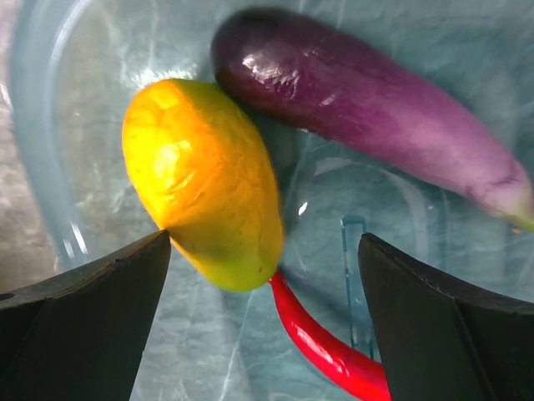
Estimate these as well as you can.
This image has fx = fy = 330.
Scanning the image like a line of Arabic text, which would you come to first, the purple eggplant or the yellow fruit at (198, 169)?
the purple eggplant

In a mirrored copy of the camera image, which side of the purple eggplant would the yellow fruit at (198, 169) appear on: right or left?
right

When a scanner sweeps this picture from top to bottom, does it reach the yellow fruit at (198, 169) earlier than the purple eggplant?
no

